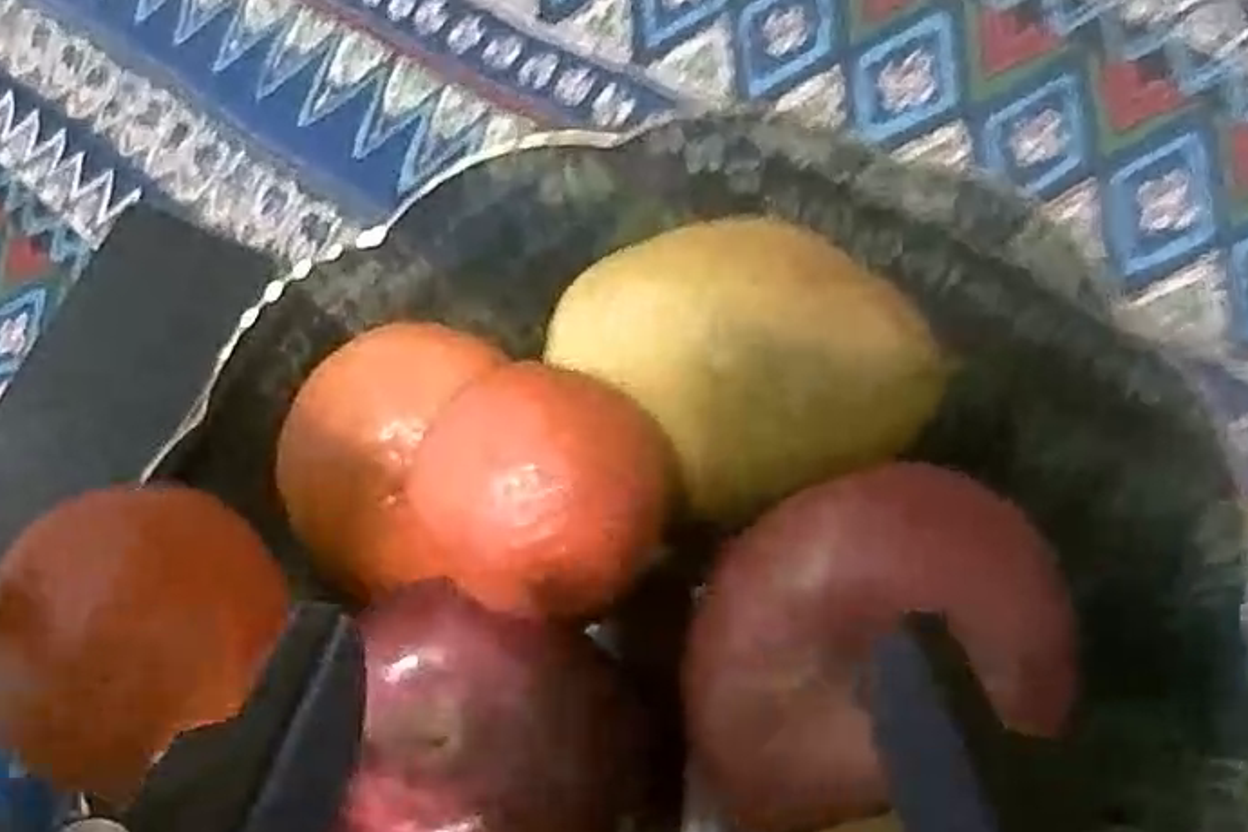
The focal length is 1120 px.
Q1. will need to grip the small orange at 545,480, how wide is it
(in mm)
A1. I'd estimate 45 mm.

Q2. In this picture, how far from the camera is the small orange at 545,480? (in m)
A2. Maybe 0.187 m.

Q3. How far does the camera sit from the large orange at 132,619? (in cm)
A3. Looks like 18.3 cm.

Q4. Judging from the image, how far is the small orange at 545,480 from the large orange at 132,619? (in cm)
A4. Close to 7.9 cm.

